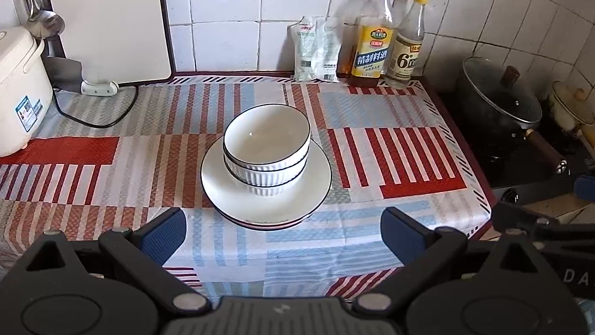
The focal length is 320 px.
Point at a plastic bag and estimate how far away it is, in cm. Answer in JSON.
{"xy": [317, 37], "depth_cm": 67.1}
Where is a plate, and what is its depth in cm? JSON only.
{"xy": [287, 208], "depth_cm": 43.4}
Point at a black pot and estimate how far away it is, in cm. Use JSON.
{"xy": [500, 105], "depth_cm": 57.7}
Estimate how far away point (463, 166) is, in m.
0.581
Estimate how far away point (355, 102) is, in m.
0.684
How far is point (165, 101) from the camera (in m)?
0.641
